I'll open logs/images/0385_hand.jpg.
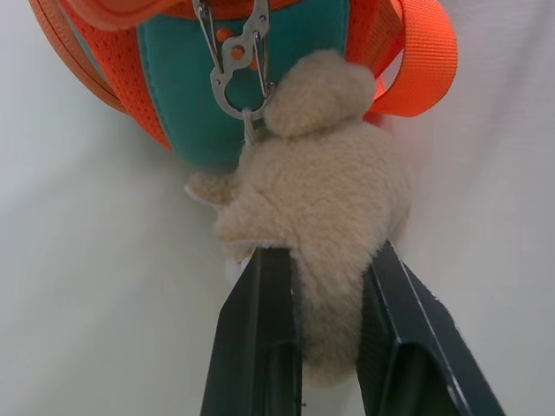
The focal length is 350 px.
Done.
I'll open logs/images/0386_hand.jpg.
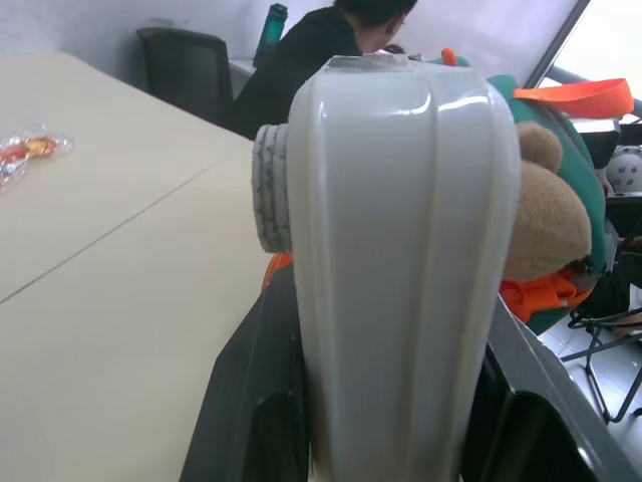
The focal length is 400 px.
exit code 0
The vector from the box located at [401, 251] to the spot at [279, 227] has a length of 2.0 cm.
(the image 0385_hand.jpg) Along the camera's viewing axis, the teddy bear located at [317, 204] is 7.3 cm out.
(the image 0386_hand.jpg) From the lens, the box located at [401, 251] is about 5.9 cm away.
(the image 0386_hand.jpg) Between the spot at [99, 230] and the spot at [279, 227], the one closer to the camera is the spot at [279, 227].
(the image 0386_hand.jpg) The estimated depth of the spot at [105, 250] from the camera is 35.5 cm.
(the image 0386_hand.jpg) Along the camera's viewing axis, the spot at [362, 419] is 6.1 cm out.
